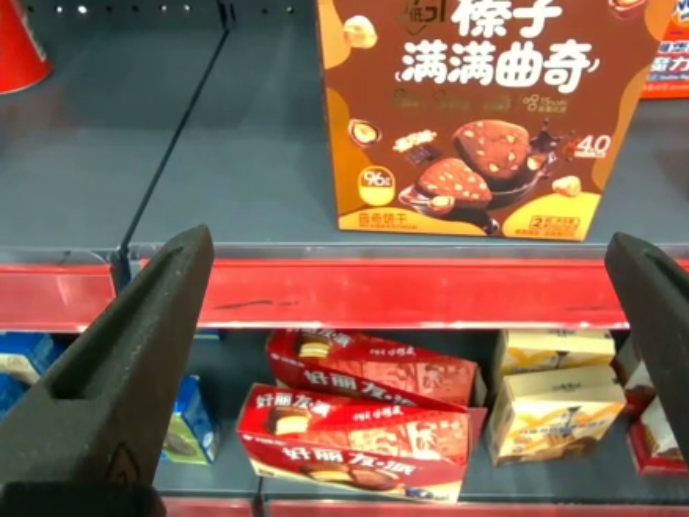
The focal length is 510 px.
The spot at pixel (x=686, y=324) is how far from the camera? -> Roughly 8.7 centimeters
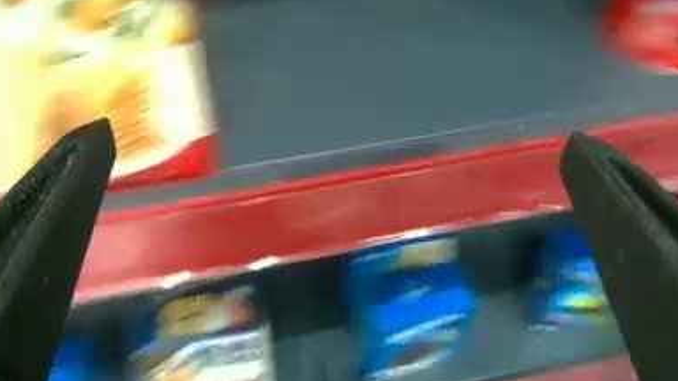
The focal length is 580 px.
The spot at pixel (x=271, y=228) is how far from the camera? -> Roughly 26.6 centimeters
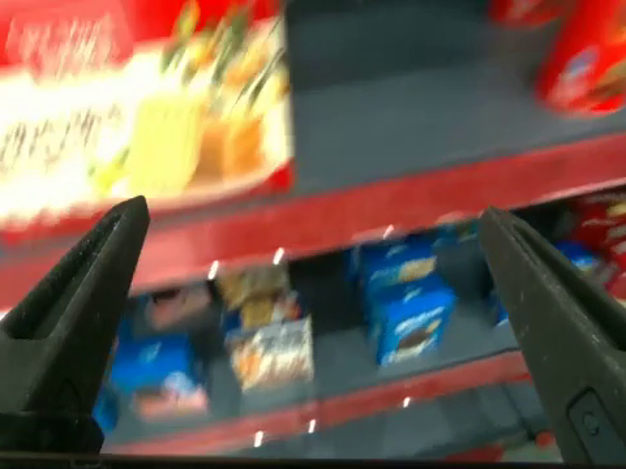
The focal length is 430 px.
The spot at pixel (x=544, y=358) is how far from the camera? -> Roughly 9.9 centimeters
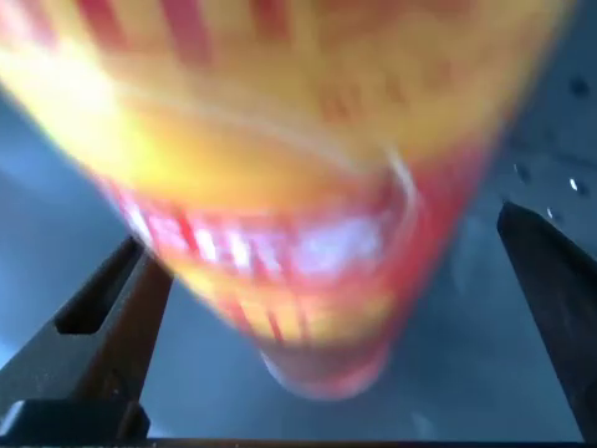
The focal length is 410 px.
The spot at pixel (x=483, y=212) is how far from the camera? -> Roughly 24.0 centimeters
